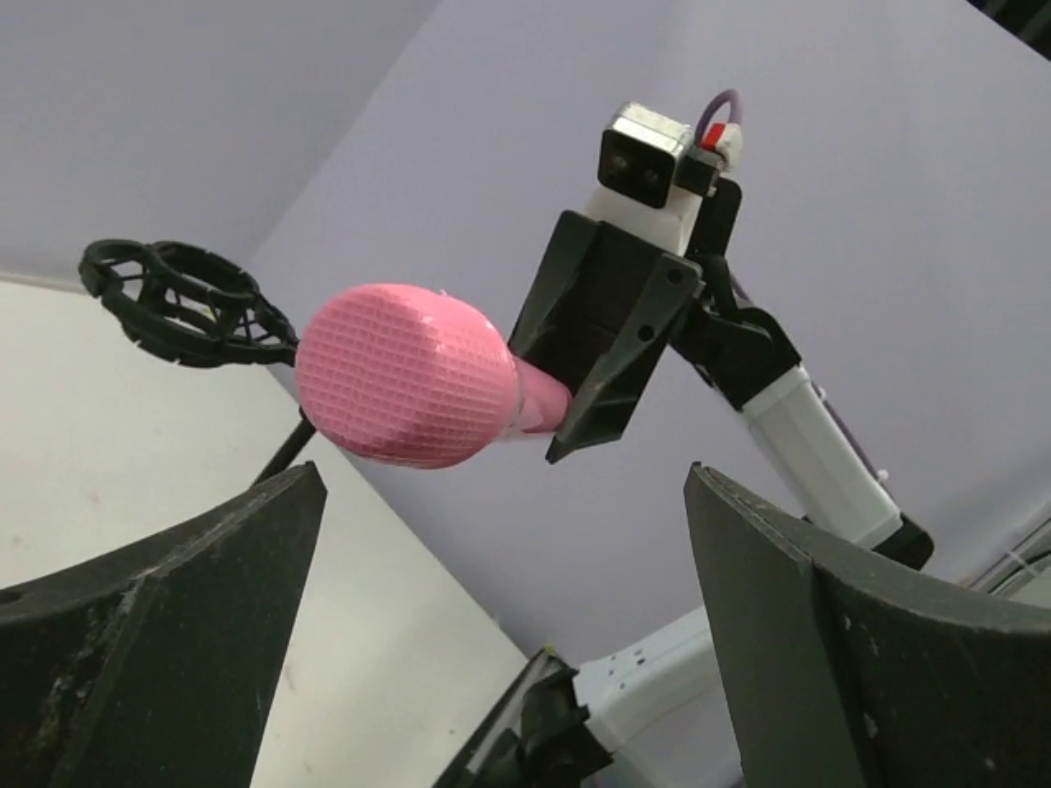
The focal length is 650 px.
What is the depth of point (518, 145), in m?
0.896
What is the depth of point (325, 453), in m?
0.908
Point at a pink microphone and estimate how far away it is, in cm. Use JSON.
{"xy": [411, 378], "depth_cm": 12.9}
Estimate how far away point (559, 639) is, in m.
0.897
